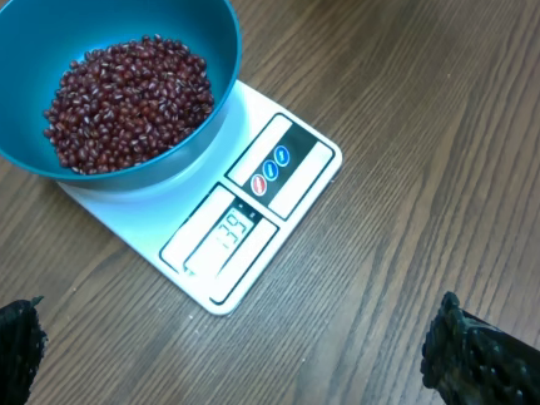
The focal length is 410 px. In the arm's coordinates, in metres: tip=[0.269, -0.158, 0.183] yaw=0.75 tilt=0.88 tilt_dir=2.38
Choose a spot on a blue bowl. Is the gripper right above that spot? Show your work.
Blue bowl: at (108, 5)
Where the gripper would land: (259, 349)
Gap right in the picture: about -0.106 m
Gap up in the picture: about 0.231 m
Picture right, in the arm's axes = (cos(yaw), sin(yaw)) = (cos(0.75), sin(0.75)) = (0.732, 0.682)
Picture up, in the arm's axes = (-sin(yaw), cos(yaw)) = (-0.682, 0.732)
Move = gap right * picture right + gap up * picture up = -0.106 * (0.732, 0.682) + 0.231 * (-0.682, 0.732) = (-0.235, 0.097) m
Goal = tip + move = (0.269, -0.158) + (-0.235, 0.097) = (0.034, -0.061) m
Length of the move = sqrt((-0.235)^2 + 0.097^2) = 0.254 m
Lined up (within 0.02 m)? 0.254 >= 0.02, so no
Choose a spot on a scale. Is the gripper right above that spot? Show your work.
Scale: at (239, 210)
Where the gripper would land: (259, 349)
Gap right in the picture: about -0.012 m
Gap up in the picture: about 0.090 m
Picture right, in the arm's axes = (cos(yaw), sin(yaw)) = (cos(0.75), sin(0.75)) = (0.732, 0.682)
Picture up, in the arm's axes = (-sin(yaw), cos(yaw)) = (-0.682, 0.732)
Move = gap right * picture right + gap up * picture up = -0.012 * (0.732, 0.682) + 0.090 * (-0.682, 0.732) = (-0.070, 0.058) m
Goal = tip + move = (0.269, -0.158) + (-0.070, 0.058) = (0.199, -0.100) m
Length of the move = sqrt((-0.070)^2 + 0.058^2) = 0.091 m
Lined up (within 0.02 m)? 0.091 >= 0.02, so no
